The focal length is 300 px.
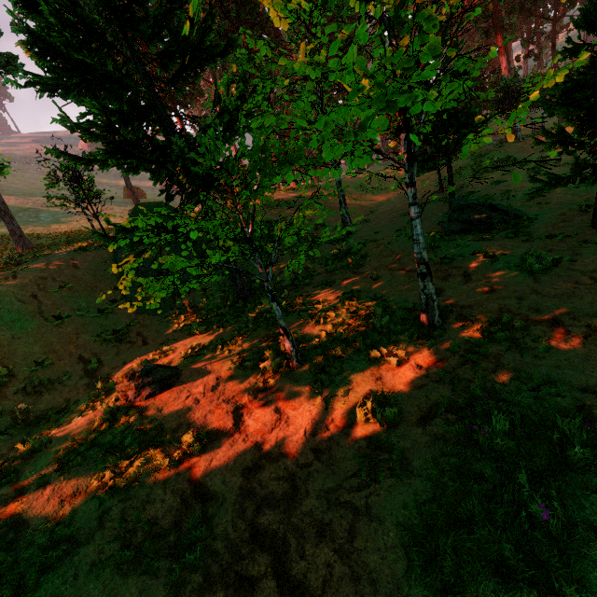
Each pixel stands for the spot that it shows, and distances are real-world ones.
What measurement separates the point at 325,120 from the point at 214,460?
18.1 ft

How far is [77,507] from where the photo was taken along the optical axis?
15.9 feet

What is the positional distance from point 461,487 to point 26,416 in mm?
11257

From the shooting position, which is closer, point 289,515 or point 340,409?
point 289,515

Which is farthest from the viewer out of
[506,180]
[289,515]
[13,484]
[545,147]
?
[506,180]

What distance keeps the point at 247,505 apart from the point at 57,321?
37.4 ft

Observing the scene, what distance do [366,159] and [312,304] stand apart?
231 inches

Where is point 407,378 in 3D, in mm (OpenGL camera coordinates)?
(2100, -1542, -5770)

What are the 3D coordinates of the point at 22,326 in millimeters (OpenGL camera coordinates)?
(-10050, -1003, -10883)

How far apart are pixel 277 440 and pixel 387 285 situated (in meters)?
6.06

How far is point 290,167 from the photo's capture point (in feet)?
13.6

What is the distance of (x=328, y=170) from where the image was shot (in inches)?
178

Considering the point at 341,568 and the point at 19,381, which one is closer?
the point at 341,568

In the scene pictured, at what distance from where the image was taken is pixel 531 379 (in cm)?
478

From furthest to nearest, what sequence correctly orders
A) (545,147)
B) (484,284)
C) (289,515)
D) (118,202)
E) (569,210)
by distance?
1. (118,202)
2. (569,210)
3. (545,147)
4. (484,284)
5. (289,515)

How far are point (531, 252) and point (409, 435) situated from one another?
677cm

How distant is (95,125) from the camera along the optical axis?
33.7 feet

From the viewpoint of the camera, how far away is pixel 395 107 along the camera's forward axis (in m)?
2.76

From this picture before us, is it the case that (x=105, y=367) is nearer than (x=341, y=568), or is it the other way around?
(x=341, y=568)

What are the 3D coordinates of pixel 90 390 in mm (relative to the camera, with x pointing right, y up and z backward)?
(-6817, -3018, -9805)

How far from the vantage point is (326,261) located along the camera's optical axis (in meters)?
13.7

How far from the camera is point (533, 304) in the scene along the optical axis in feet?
21.2

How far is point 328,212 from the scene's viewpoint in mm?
6309
